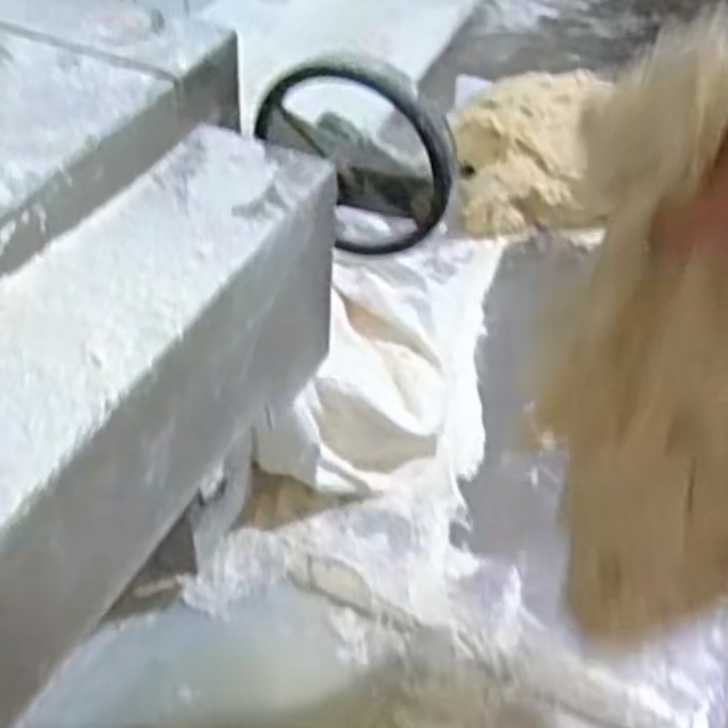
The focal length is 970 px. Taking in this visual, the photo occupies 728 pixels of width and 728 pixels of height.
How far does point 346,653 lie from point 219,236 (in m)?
0.402

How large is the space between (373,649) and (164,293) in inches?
16.28

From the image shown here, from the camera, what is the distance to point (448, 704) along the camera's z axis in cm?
69.2

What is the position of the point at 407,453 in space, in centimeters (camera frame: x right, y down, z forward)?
(3.6, 7.4, 80.3)

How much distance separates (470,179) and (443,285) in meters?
0.161

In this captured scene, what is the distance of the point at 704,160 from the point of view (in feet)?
1.197

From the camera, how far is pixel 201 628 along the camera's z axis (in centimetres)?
72.8

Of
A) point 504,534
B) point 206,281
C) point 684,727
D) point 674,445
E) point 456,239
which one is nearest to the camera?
point 206,281

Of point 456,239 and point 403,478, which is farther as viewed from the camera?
point 456,239

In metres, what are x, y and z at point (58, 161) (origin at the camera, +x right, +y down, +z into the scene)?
(-0.128, -0.085, 0.400)

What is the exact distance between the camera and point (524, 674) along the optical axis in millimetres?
708

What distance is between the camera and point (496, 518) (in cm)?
81.8

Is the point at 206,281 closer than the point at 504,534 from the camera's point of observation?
Yes

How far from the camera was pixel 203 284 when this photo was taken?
0.403 m

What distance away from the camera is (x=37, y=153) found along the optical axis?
0.401 m

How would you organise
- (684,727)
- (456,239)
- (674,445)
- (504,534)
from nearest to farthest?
(674,445) → (684,727) → (504,534) → (456,239)

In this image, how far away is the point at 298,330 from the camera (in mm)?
515

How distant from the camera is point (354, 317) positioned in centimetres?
91.2

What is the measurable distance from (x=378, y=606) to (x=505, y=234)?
0.500 m

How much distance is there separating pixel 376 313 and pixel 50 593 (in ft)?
1.940

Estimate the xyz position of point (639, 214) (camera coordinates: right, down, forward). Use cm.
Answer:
(11.5, -6.3, 40.6)

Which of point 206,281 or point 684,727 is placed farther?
point 684,727

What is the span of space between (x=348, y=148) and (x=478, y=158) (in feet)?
2.223
